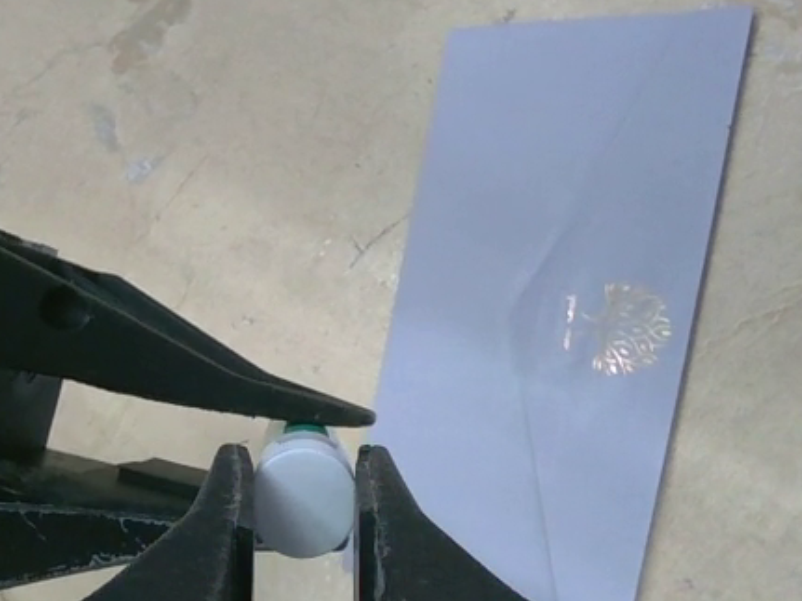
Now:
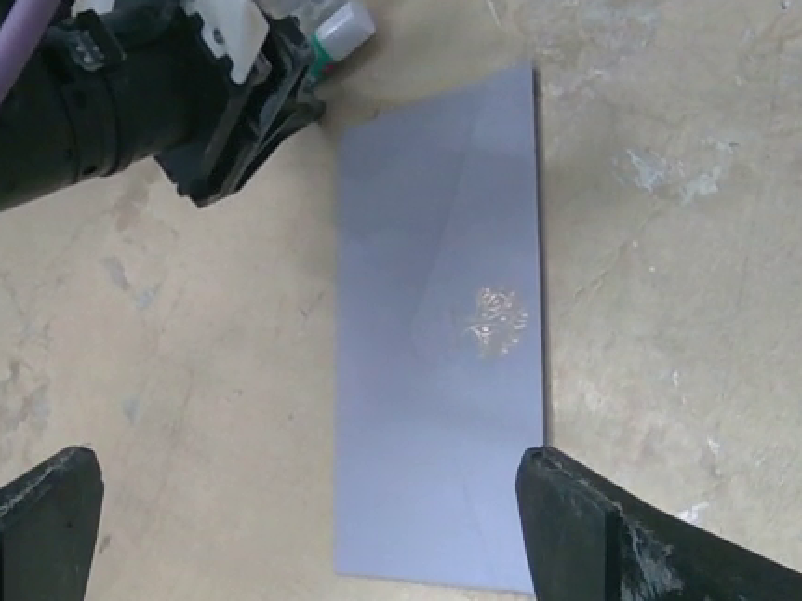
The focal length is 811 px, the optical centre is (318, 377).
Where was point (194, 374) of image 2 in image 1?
[193, 282]
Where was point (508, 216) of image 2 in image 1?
[672, 202]
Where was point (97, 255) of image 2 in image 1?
[80, 97]
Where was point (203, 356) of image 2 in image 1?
[209, 263]
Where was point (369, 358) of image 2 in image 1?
[439, 326]
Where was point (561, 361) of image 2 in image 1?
[700, 400]
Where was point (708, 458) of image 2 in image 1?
out of view
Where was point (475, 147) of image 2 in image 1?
[645, 100]
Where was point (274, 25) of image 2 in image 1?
out of view
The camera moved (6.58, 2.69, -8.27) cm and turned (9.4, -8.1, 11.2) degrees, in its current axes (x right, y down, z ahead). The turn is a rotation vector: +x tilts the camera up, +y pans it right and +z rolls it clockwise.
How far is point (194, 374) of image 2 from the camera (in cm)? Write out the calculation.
Same point in image 1: (193, 282)
Lens distortion: small
With the camera's turn undone = (193, 282) rotated by (-9.4, 8.1, -11.2) degrees = (306, 430)
Disparity in x = 306 - 194 = 112 px
Pixels from centre = 306 - 318 = -12 px
Depth = (focal length * move right - pixels from centre * move ahead) / disparity = (811 * 6.58 - (-12) * (-8.27)) / 112 = (5336.38 - 99.24) / 112 = 5237.14 / 112 = 46.8 cm
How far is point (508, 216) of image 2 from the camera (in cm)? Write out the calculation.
Same point in image 1: (672, 202)
Lens distortion: small
With the camera's turn undone = (672, 202) rotated by (-9.4, 8.1, -11.2) degrees = (774, 250)
Disparity in x = 774 - 508 = 266 px
Pixels from centre = 774 - 318 = 456 px
Depth = (focal length * move right - pixels from centre * move ahead) / disparity = (811 * 6.58 - 456 * (-8.27)) / 266 = (5336.38 - (-3771.12)) / 266 = 9107.5 / 266 = 34.2 cm
